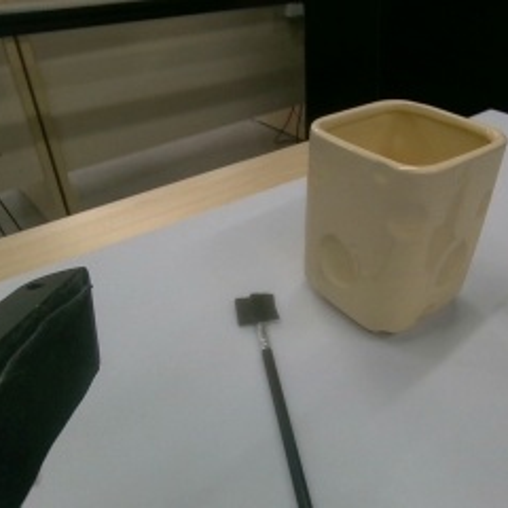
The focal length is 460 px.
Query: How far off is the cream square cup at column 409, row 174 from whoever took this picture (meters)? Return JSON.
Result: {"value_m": 0.201}
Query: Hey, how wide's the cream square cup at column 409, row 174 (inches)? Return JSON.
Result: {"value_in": 3.8}
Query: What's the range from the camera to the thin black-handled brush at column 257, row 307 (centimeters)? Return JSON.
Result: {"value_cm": 28.5}
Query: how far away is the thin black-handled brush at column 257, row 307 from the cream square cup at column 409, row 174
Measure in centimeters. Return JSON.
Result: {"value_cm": 12.7}
